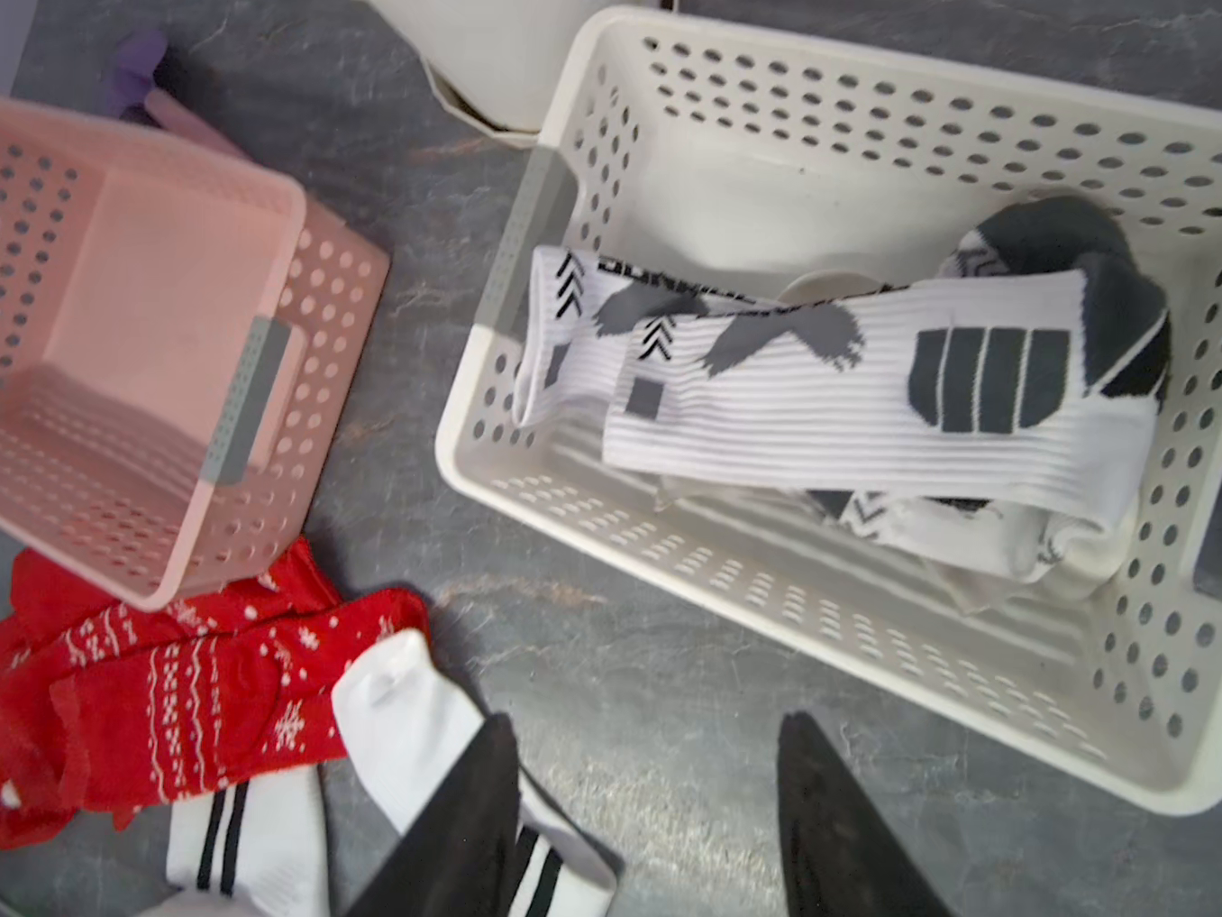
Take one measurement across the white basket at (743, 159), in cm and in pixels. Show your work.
Actual size ≈ 20.8 cm
Edge pixels: (820, 658), (1014, 75)
Size in pixels = √((1014 - 820)² + (658 - 75)²) = 614 px
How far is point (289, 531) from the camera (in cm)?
35.8
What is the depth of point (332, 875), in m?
0.34
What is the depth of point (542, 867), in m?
0.30
